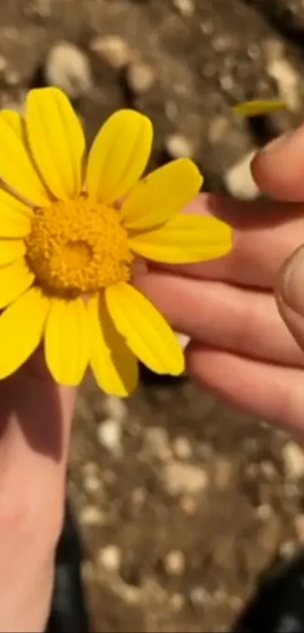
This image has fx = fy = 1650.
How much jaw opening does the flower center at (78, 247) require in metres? Looks like 0.02 metres.
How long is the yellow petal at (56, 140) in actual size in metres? I'd say 0.02 metres.
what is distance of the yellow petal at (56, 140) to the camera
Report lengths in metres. Somewhere near 0.28 metres.
